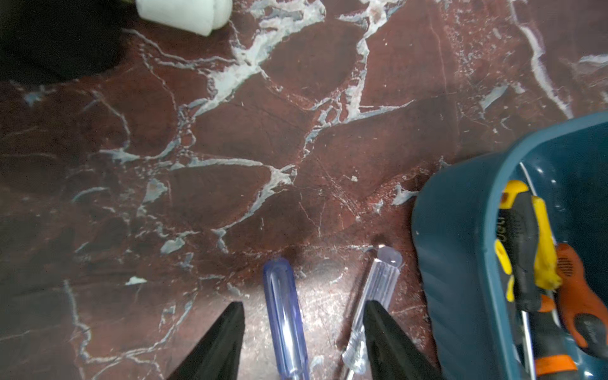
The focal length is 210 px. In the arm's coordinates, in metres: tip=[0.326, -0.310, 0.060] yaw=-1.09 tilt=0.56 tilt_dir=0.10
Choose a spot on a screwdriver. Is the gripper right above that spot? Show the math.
Screwdriver: pixel (381, 281)
Going straight down, the gripper lands at: (291, 283)
Gap right in the picture ≈ 0.057 m
Gap up in the picture ≈ -0.003 m
Picture right, in the arm's axes = (cos(yaw), sin(yaw)) = (cos(-1.09), sin(-1.09)) = (0.462, -0.887)
Picture up, in the arm's axes = (-sin(yaw), cos(yaw)) = (0.887, 0.462)
Move = gap right * picture right + gap up * picture up = 0.057 * (0.462, -0.887) + (-0.003) * (0.887, 0.462) = (0.024, -0.052) m
Goal = tip + move = (0.326, -0.310) + (0.024, -0.052) = (0.350, -0.362) m
Length of the move = sqrt(0.024^2 + (-0.052)^2) = 0.057 m
Lined up (within 0.02 m)? 0.057 >= 0.02, so no
